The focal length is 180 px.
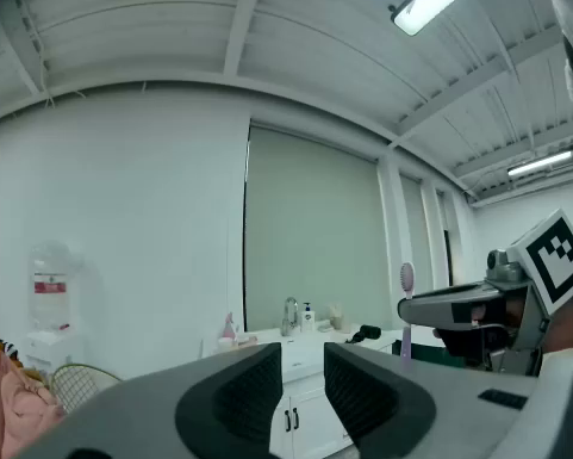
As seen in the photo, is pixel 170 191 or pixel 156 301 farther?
pixel 170 191

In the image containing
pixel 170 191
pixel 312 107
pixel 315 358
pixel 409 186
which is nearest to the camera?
pixel 315 358

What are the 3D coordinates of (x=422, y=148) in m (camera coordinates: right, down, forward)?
(1.846, -1.208, 2.055)

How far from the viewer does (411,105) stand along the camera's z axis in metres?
1.54

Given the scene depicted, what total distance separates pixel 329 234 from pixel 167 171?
135.5 cm

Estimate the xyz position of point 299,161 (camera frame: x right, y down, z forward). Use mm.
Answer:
(116, -645, 1680)

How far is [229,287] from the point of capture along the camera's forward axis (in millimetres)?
1057

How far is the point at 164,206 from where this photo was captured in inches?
42.06

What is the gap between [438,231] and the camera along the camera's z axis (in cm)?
202.5

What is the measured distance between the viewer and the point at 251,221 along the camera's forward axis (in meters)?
1.38

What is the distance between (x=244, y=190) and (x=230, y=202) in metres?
0.21

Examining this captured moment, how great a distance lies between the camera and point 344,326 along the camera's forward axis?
1.10m

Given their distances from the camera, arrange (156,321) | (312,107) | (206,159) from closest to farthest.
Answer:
(156,321)
(206,159)
(312,107)

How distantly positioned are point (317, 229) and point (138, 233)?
4.322ft

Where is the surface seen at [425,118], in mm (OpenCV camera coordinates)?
(1422, -1244, 1474)

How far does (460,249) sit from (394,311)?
1904 mm

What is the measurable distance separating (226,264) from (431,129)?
272.6 centimetres

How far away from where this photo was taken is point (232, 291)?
1.06 meters

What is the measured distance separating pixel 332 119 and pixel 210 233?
165.8 cm

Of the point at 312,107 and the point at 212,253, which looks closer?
the point at 212,253

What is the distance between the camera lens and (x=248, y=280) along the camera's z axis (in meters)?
1.25

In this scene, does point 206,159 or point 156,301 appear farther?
point 206,159

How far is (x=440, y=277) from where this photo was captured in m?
1.90
